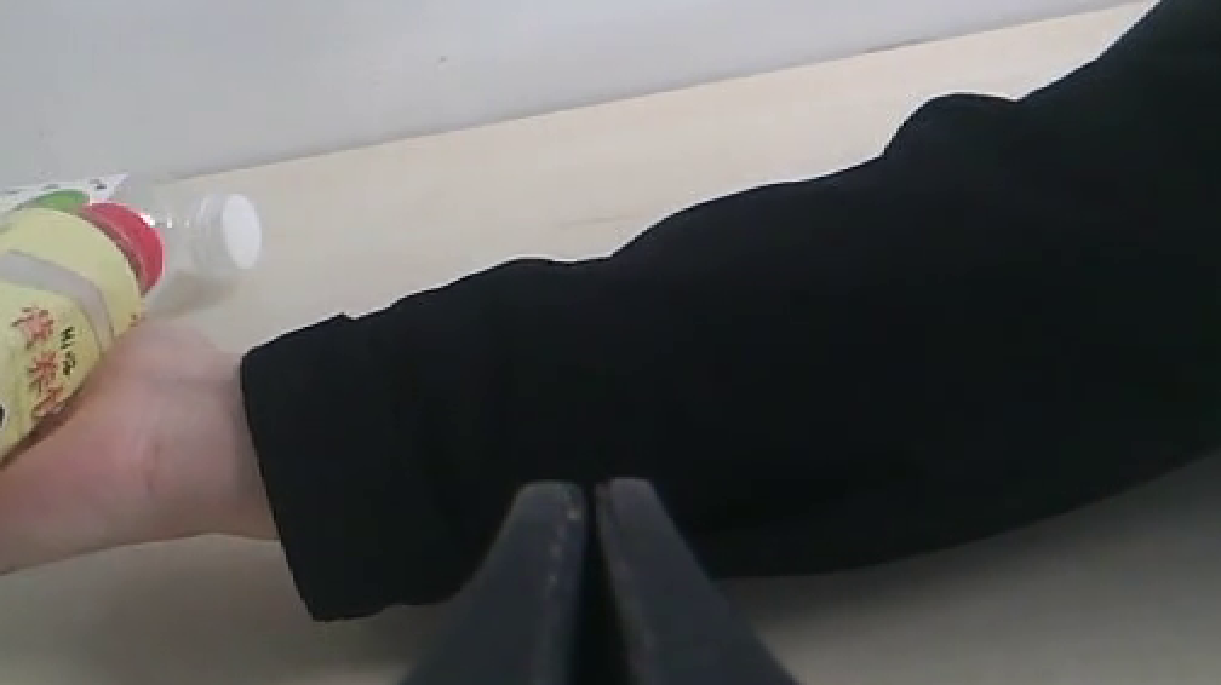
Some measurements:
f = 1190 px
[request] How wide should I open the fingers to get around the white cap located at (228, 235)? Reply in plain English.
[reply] Best guess: 3 centimetres.
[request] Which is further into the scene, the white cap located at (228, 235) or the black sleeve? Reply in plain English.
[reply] Farther: the white cap
